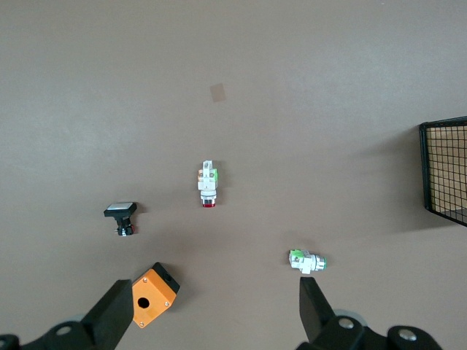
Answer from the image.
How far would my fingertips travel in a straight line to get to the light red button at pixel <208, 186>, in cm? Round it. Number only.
33
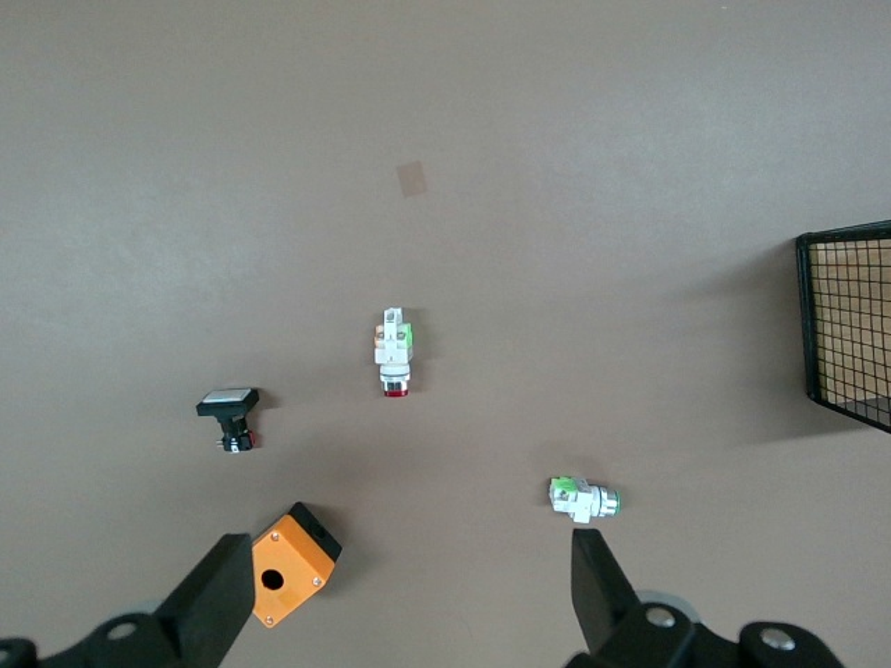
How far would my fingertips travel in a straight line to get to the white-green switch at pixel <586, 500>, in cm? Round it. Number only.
38
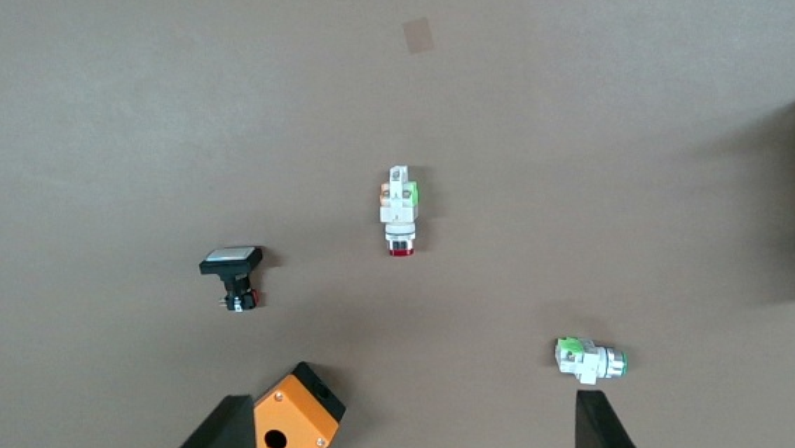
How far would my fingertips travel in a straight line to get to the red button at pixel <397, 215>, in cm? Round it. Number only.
33
